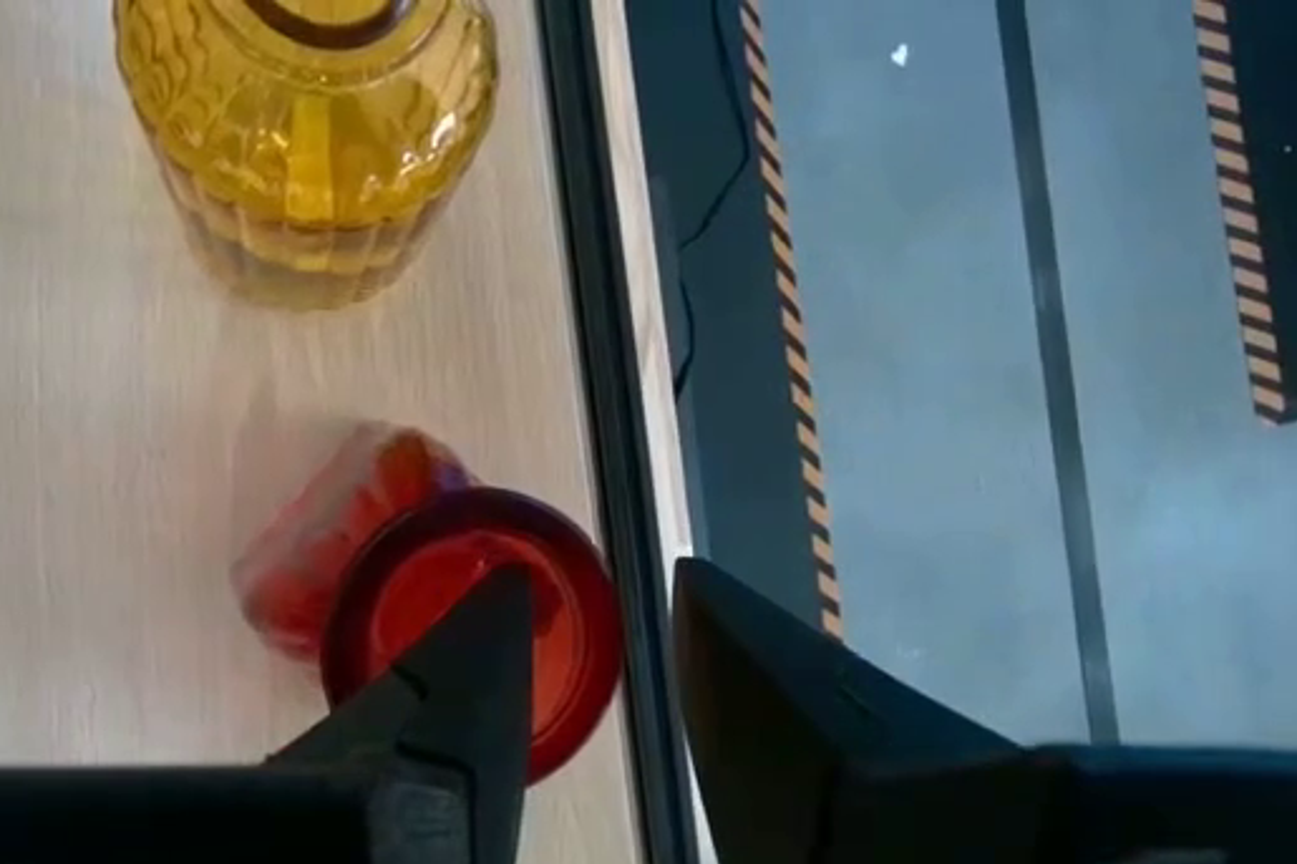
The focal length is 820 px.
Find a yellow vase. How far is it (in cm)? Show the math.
Location: (313, 102)
Endpoints: (157, 153), (472, 153)
Apparent span = 472 - 157 = 315 px
Physical span ~ 5.0 cm
Depth = focal length * physical span / apparent span = 820 * 5.0 / 315 = 13.0 cm
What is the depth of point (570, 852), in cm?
21.3
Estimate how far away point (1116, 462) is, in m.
1.573
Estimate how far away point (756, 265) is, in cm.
133.4
